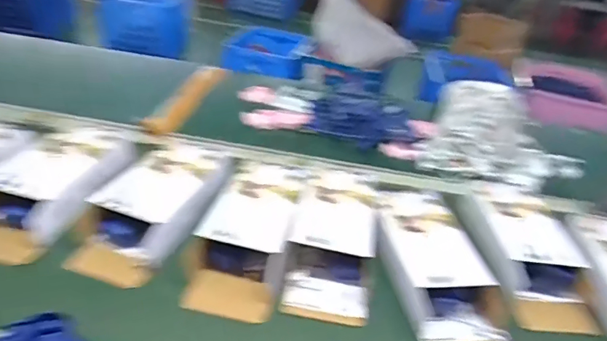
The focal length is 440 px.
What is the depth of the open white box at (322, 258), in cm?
60.9
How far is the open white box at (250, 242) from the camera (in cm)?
57.7
